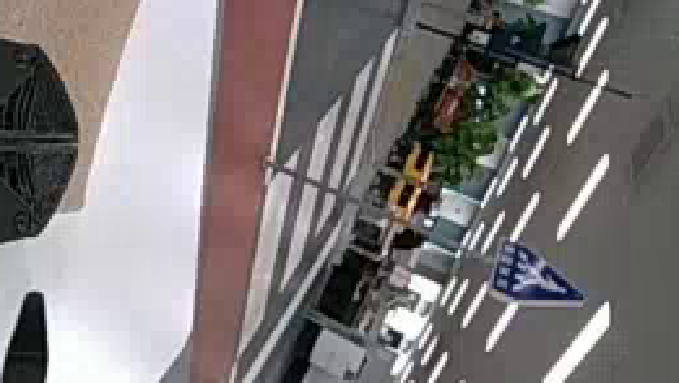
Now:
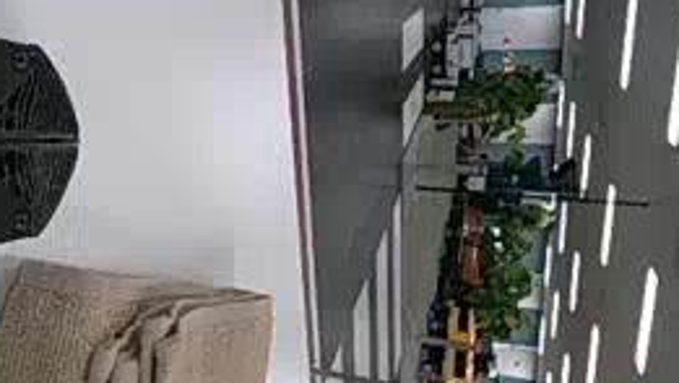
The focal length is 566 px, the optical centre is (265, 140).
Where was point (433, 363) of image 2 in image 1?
[382, 189]
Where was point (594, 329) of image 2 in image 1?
[535, 196]
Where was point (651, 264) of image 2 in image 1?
[608, 152]
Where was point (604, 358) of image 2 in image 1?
[534, 221]
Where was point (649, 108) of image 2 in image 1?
[676, 3]
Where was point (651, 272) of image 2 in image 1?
[605, 158]
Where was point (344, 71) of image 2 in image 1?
out of view
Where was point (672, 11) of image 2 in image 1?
out of view
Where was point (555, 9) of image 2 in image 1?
out of view
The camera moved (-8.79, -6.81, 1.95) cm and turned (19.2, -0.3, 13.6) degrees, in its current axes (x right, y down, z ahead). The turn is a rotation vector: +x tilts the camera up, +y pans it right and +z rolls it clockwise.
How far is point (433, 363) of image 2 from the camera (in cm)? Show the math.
Same point in image 1: (382, 189)
Lens distortion: small
With the camera's turn undone = (382, 189) rotated by (-19.2, 0.3, -13.6) degrees = (428, 359)
Disparity in x = 428 - 433 = -5 px, too small to triangulate
Depth by eye ≈ 835.6 cm
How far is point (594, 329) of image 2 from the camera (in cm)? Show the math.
Same point in image 1: (535, 196)
Lens distortion: small
With the camera's turn undone = (535, 196) rotated by (-19.2, 0.3, -13.6) degrees = (589, 326)
Disparity in x = 589 - 594 = -5 px, too small to triangulate
Depth by eye ≈ 775.9 cm
